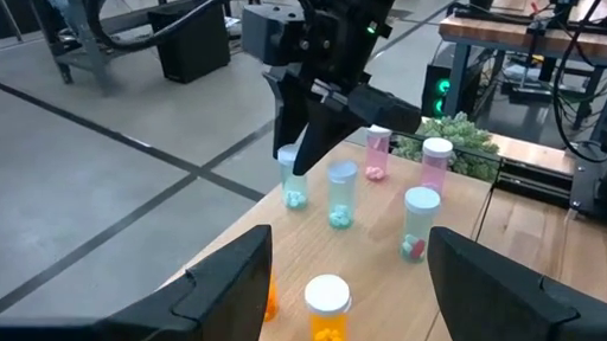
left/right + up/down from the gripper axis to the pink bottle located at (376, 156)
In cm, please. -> The alignment correction needed for the pink bottle located at (376, 156) in the gripper's frame is 4.6 centimetres right and 6.3 centimetres down.
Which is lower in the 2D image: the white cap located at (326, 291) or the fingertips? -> The white cap located at (326, 291) is lower in the 2D image.
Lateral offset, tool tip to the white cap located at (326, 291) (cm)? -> For the white cap located at (326, 291): 0.8 centimetres left.
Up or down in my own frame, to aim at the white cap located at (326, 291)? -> I'd say down.
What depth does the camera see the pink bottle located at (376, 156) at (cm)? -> About 41.1 centimetres from the camera.
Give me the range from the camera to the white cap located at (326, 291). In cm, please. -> The depth is 22.7 centimetres.
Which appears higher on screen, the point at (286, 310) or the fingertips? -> The fingertips are higher in the picture.
